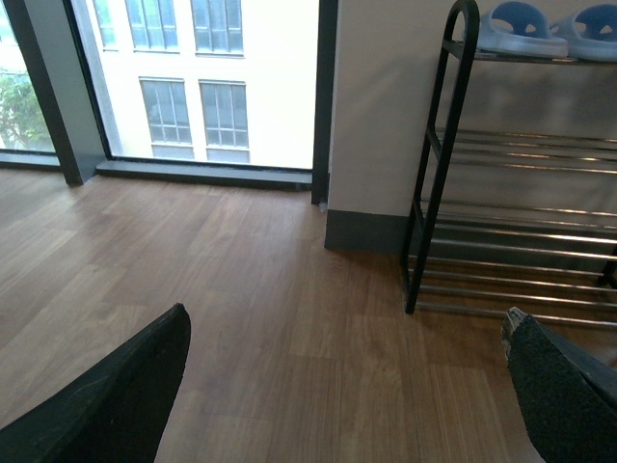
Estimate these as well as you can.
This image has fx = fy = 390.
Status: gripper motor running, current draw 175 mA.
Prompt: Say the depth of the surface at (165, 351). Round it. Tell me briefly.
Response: Looks like 8 cm.

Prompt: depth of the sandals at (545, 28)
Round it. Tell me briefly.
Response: About 55 cm from the camera.

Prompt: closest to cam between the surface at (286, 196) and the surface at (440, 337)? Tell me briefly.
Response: The surface at (440, 337), it seems.

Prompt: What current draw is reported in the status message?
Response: 175 mA

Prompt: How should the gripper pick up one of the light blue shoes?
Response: Gently, by its upper strap or sides.

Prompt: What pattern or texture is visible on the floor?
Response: Wood grain in planks.

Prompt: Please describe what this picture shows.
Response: The picture shows a room interior with large windows, a floor and a piece of furniture holding footwear, with dark gripper fingers visible at the lower edges.

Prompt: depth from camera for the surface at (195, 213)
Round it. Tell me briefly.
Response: Estimated at 119 cm.

